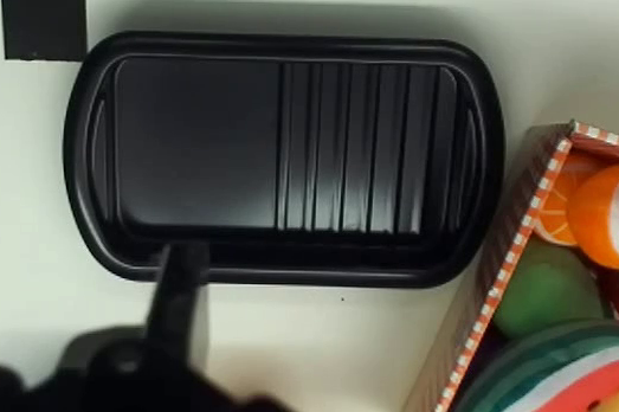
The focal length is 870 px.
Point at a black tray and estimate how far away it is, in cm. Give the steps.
Location: (300, 150)
Opposite edges: (65, 153), (500, 166)
Span in pixels = √((500 - 65)² + (166 - 153)²) = 435 px
Physical span ≈ 25.6 cm
Depth = focal length · physical span / span in pixels = 870 · 25.6 / 435 = 51.2 cm
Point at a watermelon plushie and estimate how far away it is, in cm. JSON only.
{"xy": [584, 358], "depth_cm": 45.6}
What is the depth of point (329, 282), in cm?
53.8
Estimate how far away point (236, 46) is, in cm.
49.6
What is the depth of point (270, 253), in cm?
54.8
